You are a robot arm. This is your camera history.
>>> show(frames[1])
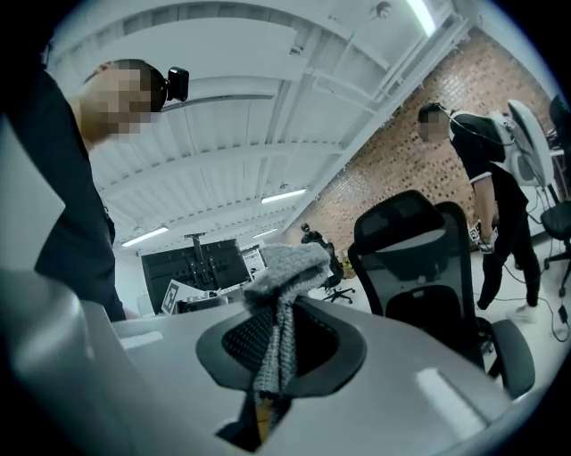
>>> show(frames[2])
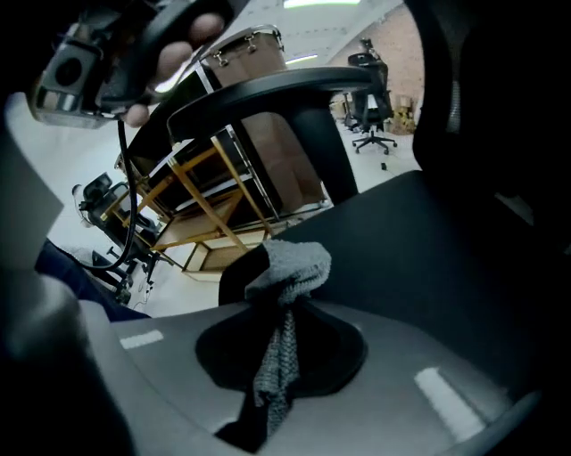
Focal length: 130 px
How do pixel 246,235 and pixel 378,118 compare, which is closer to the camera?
pixel 246,235
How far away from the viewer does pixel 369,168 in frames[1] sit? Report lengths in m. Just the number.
2.2
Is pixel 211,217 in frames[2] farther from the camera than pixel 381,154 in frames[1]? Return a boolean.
False
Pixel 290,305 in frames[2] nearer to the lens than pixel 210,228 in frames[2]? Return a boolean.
True
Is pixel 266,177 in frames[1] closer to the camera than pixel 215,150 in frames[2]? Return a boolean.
False
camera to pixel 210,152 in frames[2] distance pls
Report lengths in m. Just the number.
0.4
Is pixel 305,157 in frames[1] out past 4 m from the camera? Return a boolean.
False
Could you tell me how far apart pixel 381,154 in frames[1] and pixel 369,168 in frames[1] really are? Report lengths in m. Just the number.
0.4
